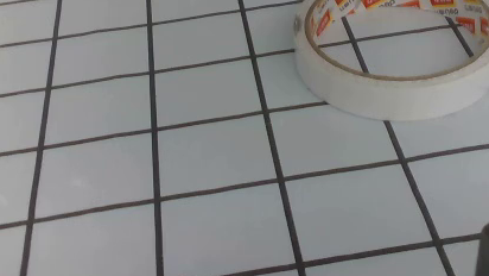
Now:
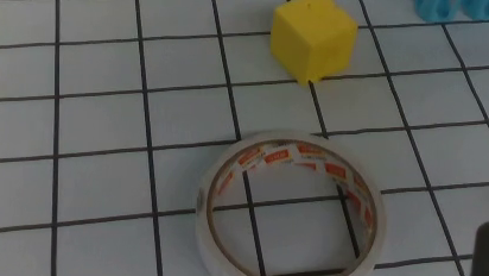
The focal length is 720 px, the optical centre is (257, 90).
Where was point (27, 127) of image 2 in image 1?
[121, 7]
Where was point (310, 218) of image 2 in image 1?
[419, 44]
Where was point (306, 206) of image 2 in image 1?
[414, 35]
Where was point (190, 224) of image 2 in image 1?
[291, 59]
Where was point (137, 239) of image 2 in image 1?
[236, 75]
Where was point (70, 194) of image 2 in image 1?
[166, 49]
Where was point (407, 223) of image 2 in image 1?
out of view
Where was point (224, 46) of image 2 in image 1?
out of view
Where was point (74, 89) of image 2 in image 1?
out of view
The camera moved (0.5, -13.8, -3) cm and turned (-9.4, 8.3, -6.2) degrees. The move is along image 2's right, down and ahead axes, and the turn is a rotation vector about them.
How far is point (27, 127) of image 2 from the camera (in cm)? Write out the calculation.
Match in image 1: (121, 7)
Lens distortion: small
Without the rotation = (121, 7) rotated by (9.4, -8.3, 6.2) degrees = (19, -143)
Disparity in y = -143 - 127 = -270 px
Pixels from centre = -143 - 90 = -233 px
Depth = (focal length * move down - pixels from centre * move ahead) / disparity = (720 * (-13.8) - (-233) * (-3)) / (-270) = (-9936 - 699) / (-270) = -10635 / (-270) = 39.4 cm
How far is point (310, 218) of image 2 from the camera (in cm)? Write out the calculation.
Match in image 1: (419, 44)
Lens distortion: small
Without the rotation = (419, 44) rotated by (9.4, -8.3, 6.2) degrees = (325, -62)
Disparity in y = -62 - 218 = -280 px
Pixels from centre = -62 - 90 = -152 px
Depth = (focal length * move down - pixels from centre * move ahead) / disparity = (720 * (-13.8) - (-152) * (-3)) / (-280) = (-9936 - 456) / (-280) = -10392 / (-280) = 37.1 cm
